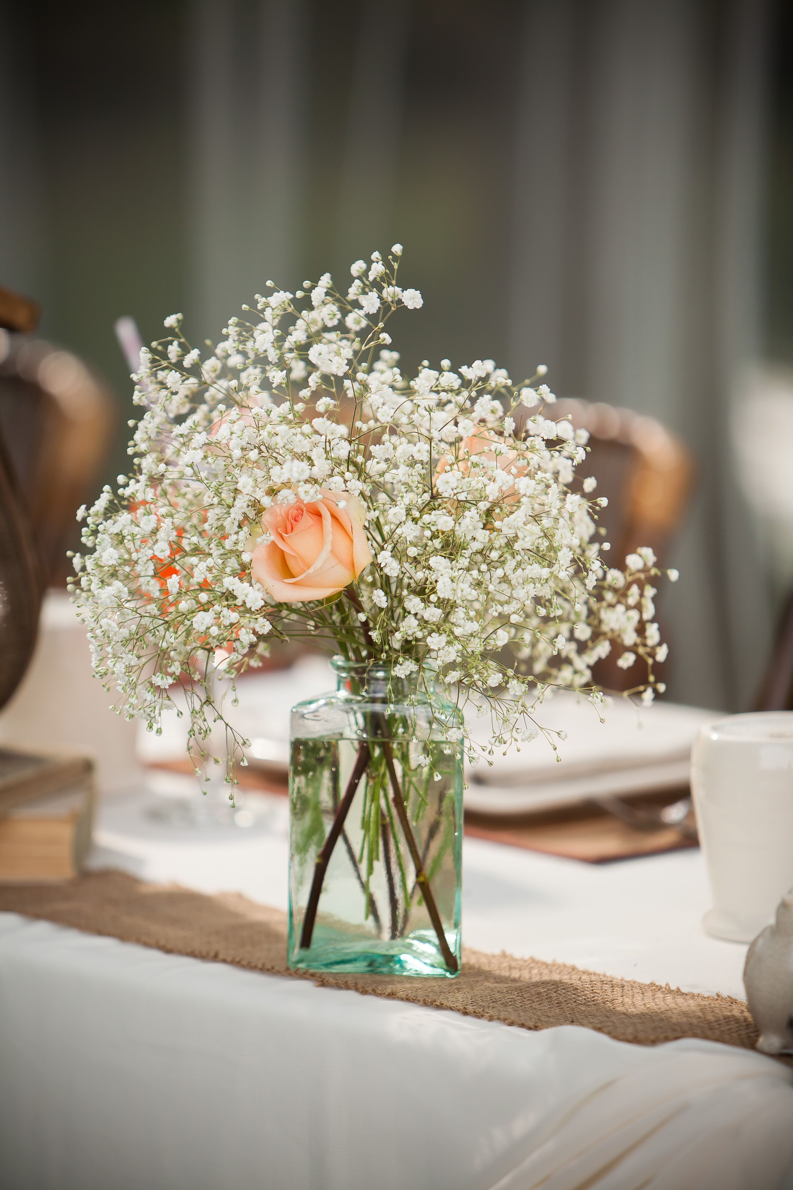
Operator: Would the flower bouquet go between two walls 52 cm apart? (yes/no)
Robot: yes
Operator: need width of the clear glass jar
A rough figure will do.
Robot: 7 cm
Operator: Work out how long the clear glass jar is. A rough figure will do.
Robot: 14 cm
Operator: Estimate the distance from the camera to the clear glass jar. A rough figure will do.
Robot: 76 cm
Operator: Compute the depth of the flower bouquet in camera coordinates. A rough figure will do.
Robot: 74 cm
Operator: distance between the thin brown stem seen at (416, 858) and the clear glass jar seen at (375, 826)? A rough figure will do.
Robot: 2 cm
